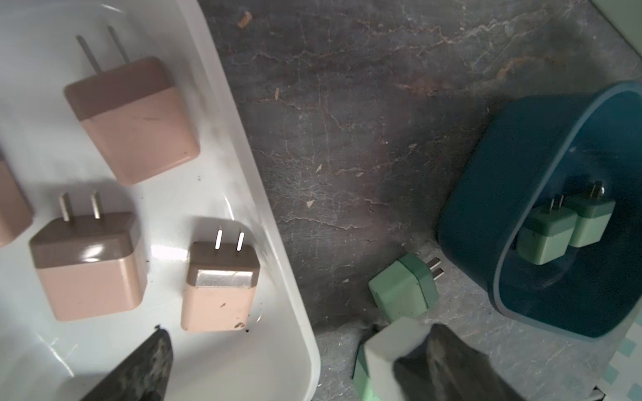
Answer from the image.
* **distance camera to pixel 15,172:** 12 cm.
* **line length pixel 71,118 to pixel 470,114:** 26 cm.
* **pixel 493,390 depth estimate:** 7 cm.
